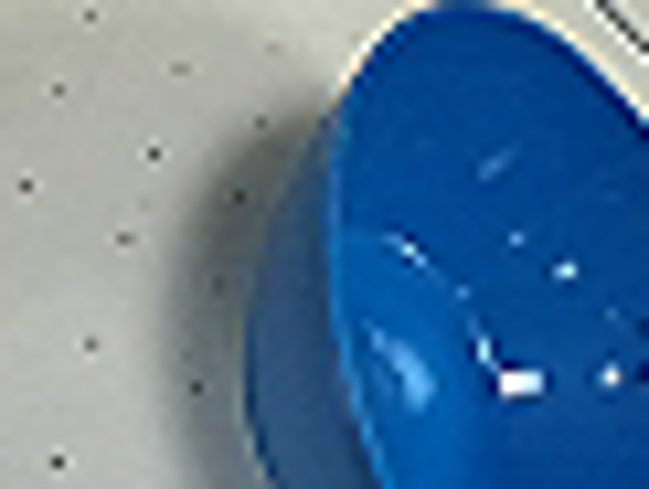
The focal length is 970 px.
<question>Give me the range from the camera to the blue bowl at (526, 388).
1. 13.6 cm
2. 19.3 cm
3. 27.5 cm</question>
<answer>3</answer>
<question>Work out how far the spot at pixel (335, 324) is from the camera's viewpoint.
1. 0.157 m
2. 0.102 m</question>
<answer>1</answer>
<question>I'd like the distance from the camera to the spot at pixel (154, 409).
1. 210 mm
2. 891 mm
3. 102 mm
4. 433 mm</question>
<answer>1</answer>
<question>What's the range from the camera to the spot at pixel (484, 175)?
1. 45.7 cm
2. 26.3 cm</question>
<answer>2</answer>
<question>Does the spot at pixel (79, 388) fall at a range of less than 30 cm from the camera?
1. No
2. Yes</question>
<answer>2</answer>
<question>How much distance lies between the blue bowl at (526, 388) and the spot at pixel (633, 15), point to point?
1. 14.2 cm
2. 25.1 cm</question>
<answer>2</answer>
